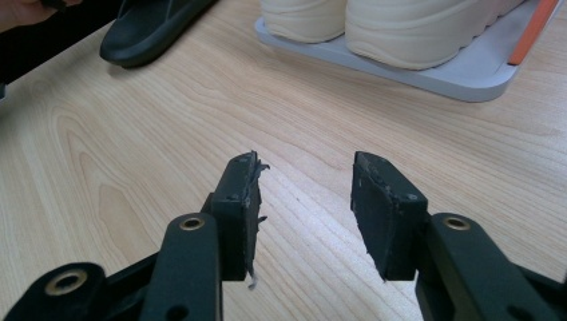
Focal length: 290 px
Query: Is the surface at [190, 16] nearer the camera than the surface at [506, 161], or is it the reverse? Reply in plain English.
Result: Of the surface at [190, 16] and the surface at [506, 161], the camera is closer to the surface at [506, 161].
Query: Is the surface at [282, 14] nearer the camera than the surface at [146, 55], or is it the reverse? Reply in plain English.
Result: Of the surface at [282, 14] and the surface at [146, 55], the camera is closer to the surface at [282, 14].
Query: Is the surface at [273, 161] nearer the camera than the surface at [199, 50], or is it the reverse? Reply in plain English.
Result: Of the surface at [273, 161] and the surface at [199, 50], the camera is closer to the surface at [273, 161].
